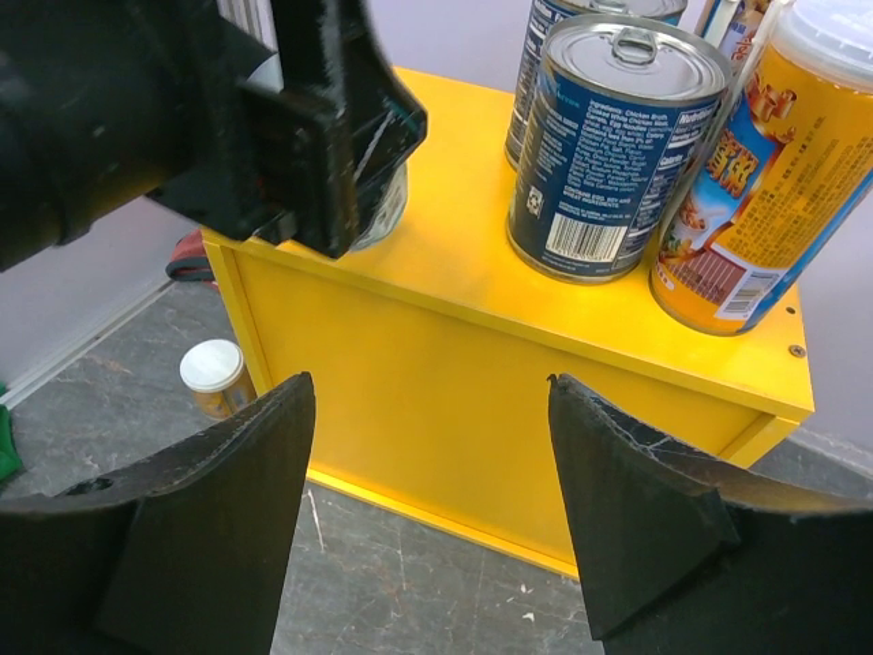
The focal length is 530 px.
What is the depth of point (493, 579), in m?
0.53
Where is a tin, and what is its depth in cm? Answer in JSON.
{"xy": [629, 88], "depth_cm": 23.0}
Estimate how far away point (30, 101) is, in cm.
10.6
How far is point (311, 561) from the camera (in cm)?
52.4
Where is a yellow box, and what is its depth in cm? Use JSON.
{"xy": [428, 335], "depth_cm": 32.1}
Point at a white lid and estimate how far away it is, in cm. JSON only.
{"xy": [210, 367], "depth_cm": 57.2}
